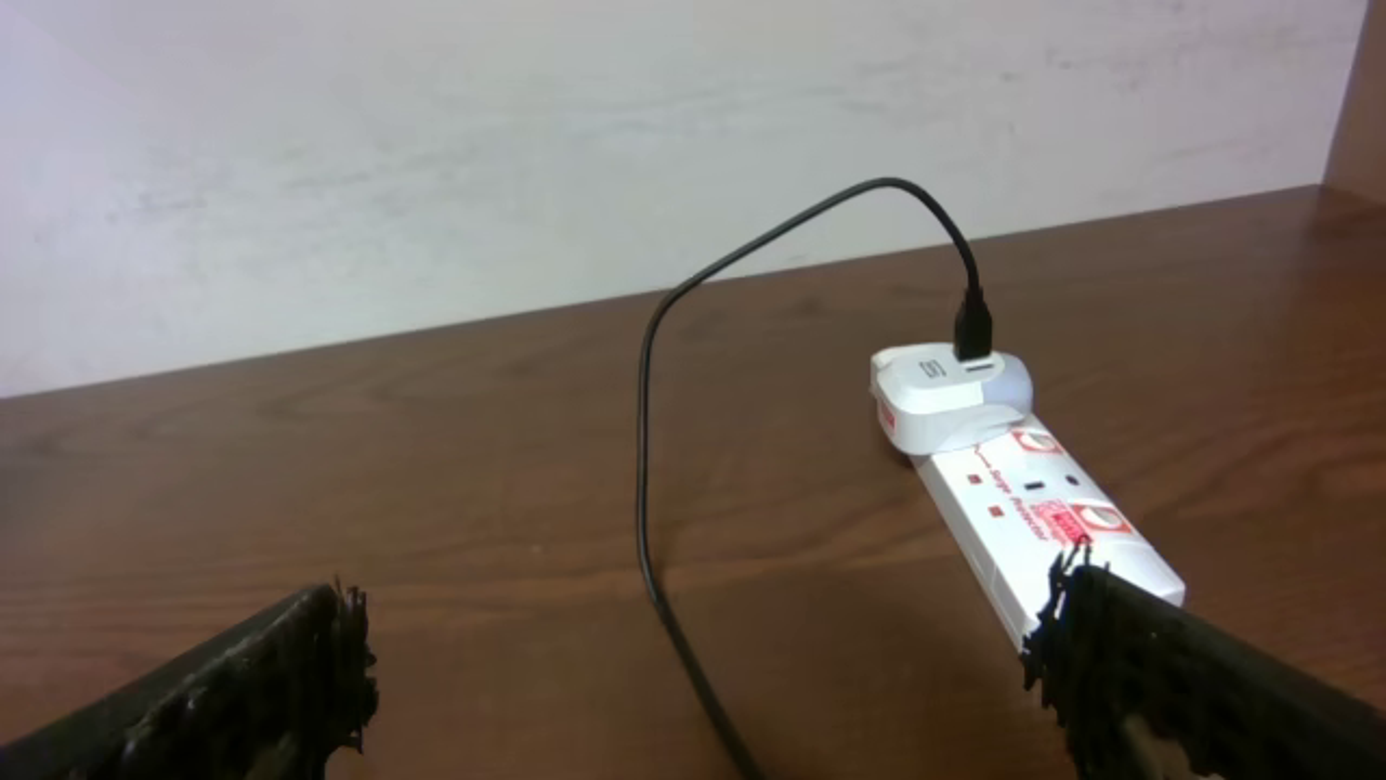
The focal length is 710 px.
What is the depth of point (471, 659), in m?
0.310
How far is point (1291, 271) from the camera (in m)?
0.483
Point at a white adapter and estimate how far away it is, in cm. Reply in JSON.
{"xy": [949, 401], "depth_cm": 34.1}
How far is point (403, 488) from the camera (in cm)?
43.0
